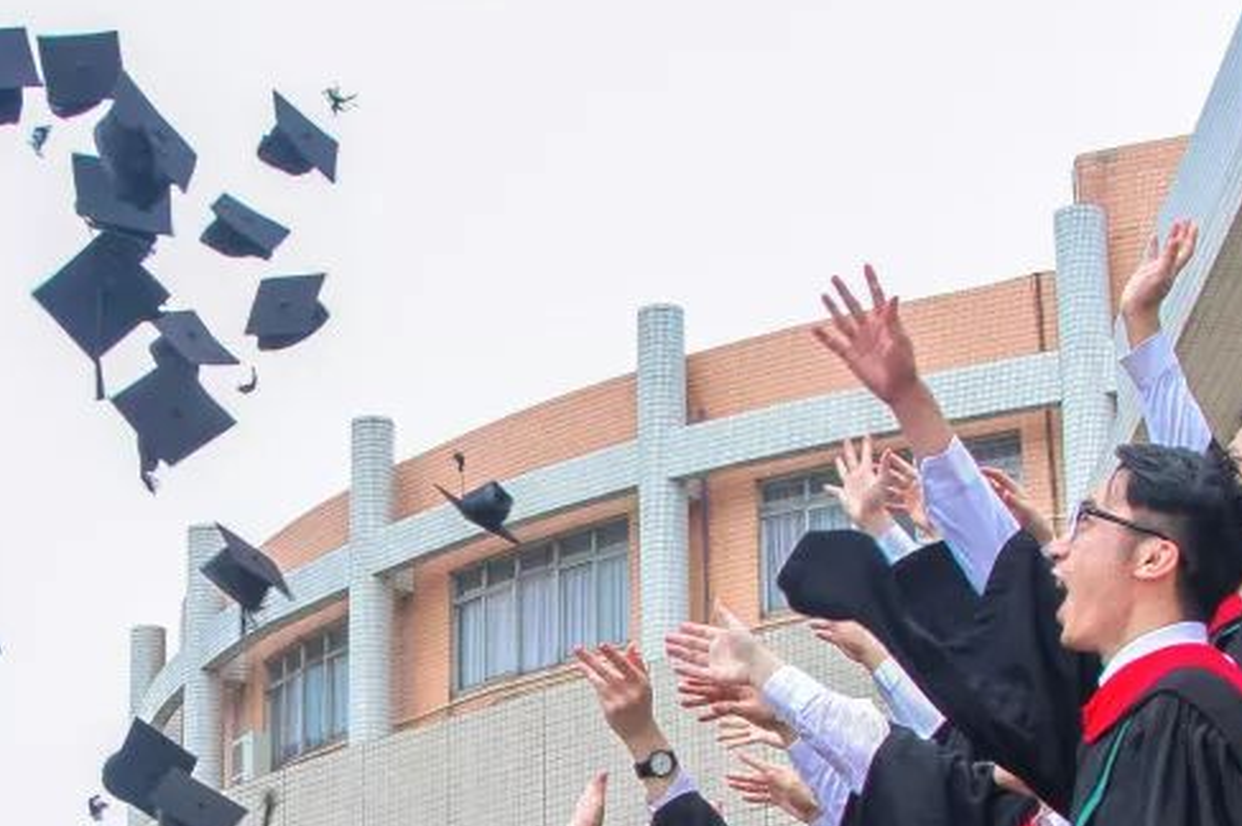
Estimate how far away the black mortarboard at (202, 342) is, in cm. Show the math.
Opposite edges: (154, 321), (240, 363)
Physical span ≈ 27.7 cm
Span in pixels = √((240 - 154)² + (363 - 321)²) = 96 px
Focal length ≈ 2820 px
Distance from the camera = focal length × physical span / span in pixels = 2820 × 27.7 / 96 = 813.7 cm
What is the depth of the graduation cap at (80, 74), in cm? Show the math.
Opposite edges: (40, 71), (124, 71)
Physical span ≈ 23.0 cm
Span in pixels = 124 - 40 = 84 px
Distance from the camera = focal length × physical span / span in pixels = 2820 × 23.0 / 84 = 772.1 cm
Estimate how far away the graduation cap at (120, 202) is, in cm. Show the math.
Opposite edges: (73, 188), (171, 205)
Physical span ≈ 24.8 cm
Span in pixels = √((171 - 73)² + (205 - 188)²) = 99 px
Distance from the camera = focal length × physical span / span in pixels = 2820 × 24.8 / 99 = 706.4 cm
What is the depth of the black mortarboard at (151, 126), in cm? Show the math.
Opposite edges: (110, 98), (188, 188)
Physical span ≈ 30.3 cm
Span in pixels = √((188 - 110)² + (188 - 98)²) = 119 px
Distance from the camera = focal length × physical span / span in pixels = 2820 × 30.3 / 119 = 718.0 cm
